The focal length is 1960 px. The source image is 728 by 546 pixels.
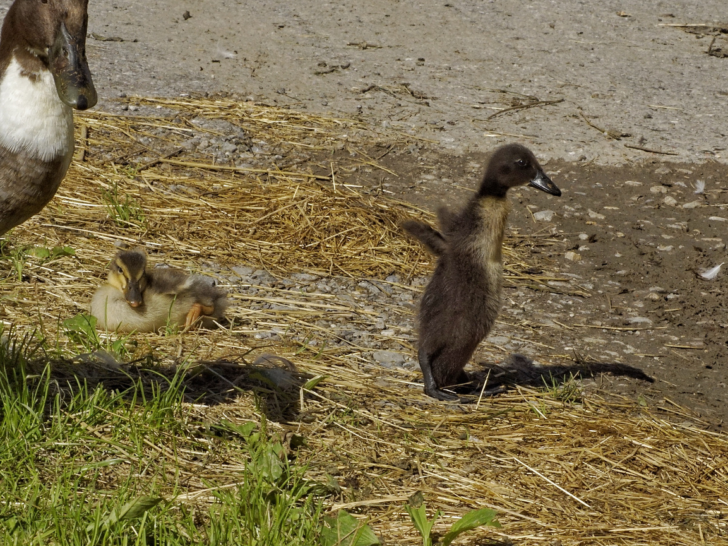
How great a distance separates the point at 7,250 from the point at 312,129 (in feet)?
14.6

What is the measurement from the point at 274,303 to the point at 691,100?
7.32m

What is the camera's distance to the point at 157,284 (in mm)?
9475

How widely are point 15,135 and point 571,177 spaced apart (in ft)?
24.9

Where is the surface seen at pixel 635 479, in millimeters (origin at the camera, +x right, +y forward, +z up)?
(1088, 7882, -828)

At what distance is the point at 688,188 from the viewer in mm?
13905

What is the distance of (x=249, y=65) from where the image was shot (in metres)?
16.7

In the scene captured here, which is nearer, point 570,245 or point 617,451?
point 617,451

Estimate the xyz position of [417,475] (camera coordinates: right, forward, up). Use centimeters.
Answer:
(21, 765, -79)

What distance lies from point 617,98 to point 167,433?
9.84 metres

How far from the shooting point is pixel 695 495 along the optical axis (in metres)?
7.72

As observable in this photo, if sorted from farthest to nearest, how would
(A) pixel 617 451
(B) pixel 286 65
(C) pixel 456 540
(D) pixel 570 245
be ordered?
1. (B) pixel 286 65
2. (D) pixel 570 245
3. (A) pixel 617 451
4. (C) pixel 456 540

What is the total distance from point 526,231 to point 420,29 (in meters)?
6.79

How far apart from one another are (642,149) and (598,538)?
8221 millimetres

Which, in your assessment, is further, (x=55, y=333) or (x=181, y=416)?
(x=55, y=333)

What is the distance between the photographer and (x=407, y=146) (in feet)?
47.6

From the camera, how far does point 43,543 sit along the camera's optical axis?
19.6 feet

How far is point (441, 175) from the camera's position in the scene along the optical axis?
45.0ft

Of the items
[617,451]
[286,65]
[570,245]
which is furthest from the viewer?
[286,65]

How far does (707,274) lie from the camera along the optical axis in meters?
11.7

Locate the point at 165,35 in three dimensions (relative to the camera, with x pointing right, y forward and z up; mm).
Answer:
(-1784, 17630, 2142)

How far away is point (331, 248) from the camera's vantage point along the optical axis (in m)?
11.5

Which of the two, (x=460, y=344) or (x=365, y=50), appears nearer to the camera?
(x=460, y=344)
